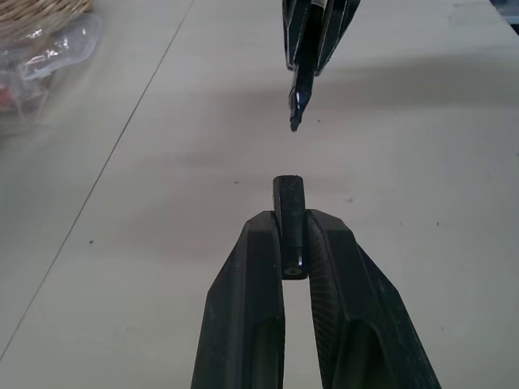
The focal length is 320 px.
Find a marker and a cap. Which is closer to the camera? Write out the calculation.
Marker: pixel (302, 88), depth: about 13.4 cm
Cap: pixel (289, 211), depth: about 9.5 cm
Depths: 9.5 < 13.4
Answer: cap
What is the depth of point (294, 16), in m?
0.140
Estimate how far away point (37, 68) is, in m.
0.303
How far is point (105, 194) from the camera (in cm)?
24.9
